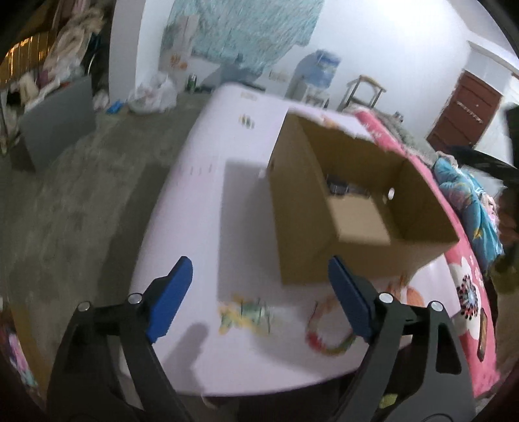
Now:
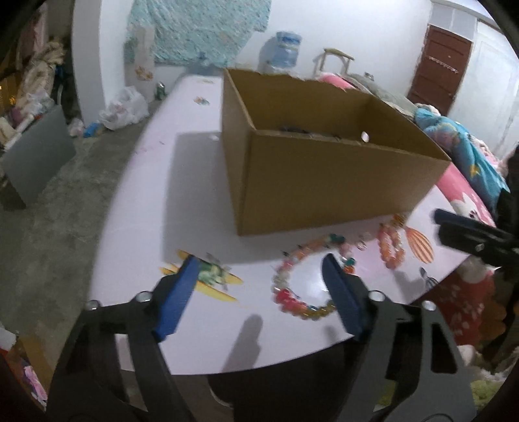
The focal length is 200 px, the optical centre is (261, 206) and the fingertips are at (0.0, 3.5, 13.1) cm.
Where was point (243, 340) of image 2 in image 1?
[275, 367]
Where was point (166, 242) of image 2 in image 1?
[220, 282]
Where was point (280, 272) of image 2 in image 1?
[312, 318]
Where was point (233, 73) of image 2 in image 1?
[304, 125]
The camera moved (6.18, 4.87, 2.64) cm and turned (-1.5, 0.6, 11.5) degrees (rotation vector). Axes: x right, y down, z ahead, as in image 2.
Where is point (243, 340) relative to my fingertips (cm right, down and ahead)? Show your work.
Match in image 1: (275, 367)
Lens distortion: too large to triangulate
Depth by eye ≈ 13.1 cm
Right of the camera ≈ -1.4 cm
Down from the camera ≈ 10.4 cm
Offset = (right, down, depth) - fingertips = (-1.4, 10.4, 13.1) - (0.0, 3.5, 13.1) = (-1.4, 6.9, 0.0) cm
Between the fingers? no
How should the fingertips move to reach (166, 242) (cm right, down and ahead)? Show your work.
Match in image 1: (220, 282)
Lens distortion: too large to triangulate
Depth by eye ≈ 17.5 cm
Right of the camera ≈ -9.2 cm
Down from the camera ≈ 3.4 cm
Offset = (right, down, depth) - fingertips = (-9.2, 3.4, 17.5) - (0.0, 3.5, 13.1) = (-9.2, -0.1, 4.4) cm
Between the fingers? no
